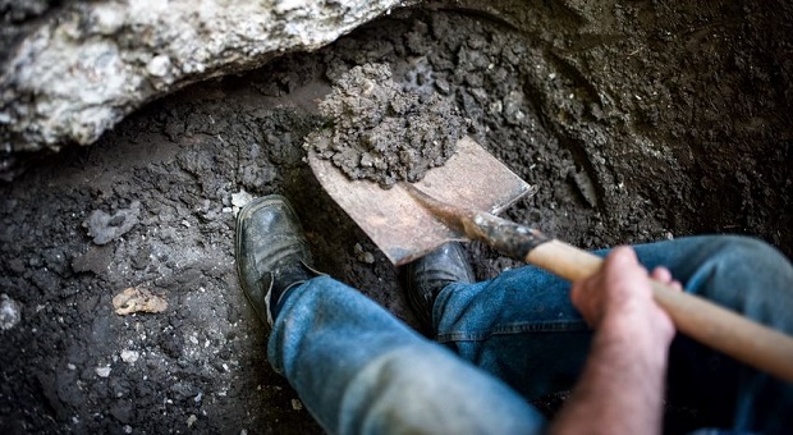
Prompt: How about the muddy boot at pixel (270,253), does it exceed 0.76 feet across?
Response: No.

Prompt: Compared to 0.4 feet, is the clump of dirt at pixel (385,128) wider?
Response: Yes.

Prompt: How far does the rusty metal blade at pixel (408,214) lie from the point of view of this shot? Write numbers in words.
Response: Four feet.

